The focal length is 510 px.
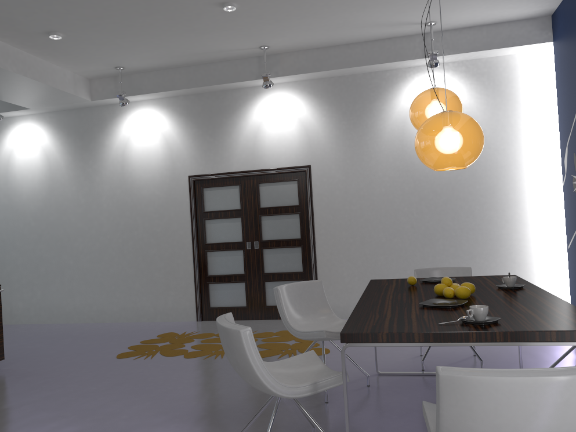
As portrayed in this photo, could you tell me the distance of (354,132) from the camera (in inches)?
266

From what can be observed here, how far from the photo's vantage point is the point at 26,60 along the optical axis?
6.06 meters

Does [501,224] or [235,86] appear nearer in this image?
[501,224]

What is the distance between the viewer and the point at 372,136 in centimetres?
670

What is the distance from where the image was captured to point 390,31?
20.0 feet

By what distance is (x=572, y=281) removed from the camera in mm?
5772

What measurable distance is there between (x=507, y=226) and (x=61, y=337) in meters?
5.81

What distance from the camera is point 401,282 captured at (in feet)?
13.0

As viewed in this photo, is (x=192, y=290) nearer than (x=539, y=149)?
No

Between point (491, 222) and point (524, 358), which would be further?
point (491, 222)

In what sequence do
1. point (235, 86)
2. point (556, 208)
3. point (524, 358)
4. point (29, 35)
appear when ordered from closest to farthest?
1. point (524, 358)
2. point (29, 35)
3. point (556, 208)
4. point (235, 86)

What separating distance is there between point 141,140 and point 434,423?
6.39 meters

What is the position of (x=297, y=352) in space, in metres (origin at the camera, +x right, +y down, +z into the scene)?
(0.10, 1.37, 5.15)

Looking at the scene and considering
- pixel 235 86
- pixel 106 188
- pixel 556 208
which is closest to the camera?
pixel 556 208

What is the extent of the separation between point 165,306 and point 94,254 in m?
1.35

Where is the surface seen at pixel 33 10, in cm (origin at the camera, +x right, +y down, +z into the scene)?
(-246, -199, 498)

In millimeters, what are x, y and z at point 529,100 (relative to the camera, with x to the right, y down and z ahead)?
(2938, -1409, 6279)

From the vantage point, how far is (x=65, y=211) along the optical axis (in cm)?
771

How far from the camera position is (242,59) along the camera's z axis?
6781 mm

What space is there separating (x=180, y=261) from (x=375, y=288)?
4173 millimetres

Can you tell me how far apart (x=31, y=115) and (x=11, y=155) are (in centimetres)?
71

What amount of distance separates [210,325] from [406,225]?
2.91 meters

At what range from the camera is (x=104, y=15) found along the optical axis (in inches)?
205
